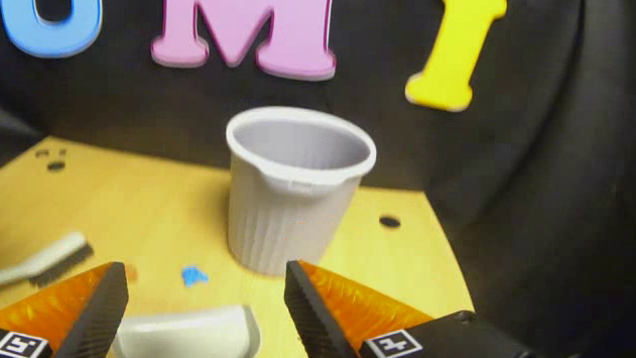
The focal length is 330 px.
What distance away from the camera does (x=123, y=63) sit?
1.684 ft

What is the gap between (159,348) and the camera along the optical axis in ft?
1.122

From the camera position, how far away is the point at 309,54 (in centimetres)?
54.3

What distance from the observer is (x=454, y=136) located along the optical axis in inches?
27.64

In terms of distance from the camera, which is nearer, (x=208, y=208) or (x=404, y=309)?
(x=404, y=309)

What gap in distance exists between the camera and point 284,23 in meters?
0.495

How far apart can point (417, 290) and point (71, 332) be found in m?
0.563

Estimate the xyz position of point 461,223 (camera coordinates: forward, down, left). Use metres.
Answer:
(0.915, 0.165, -0.448)

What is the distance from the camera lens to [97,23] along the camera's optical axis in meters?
0.426

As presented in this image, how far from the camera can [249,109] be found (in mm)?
625

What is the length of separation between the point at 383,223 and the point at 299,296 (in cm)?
59.2

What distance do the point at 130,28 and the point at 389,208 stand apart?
71.0 centimetres

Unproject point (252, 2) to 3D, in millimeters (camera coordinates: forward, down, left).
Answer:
(460, -334, 91)

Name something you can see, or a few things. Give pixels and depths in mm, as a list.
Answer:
- tabletop (165, 209): 602 mm
- bin (297, 185): 382 mm

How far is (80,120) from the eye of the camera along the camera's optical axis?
62.3 cm

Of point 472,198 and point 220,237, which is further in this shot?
point 472,198

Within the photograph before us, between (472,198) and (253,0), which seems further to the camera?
(472,198)

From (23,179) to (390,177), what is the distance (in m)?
0.899
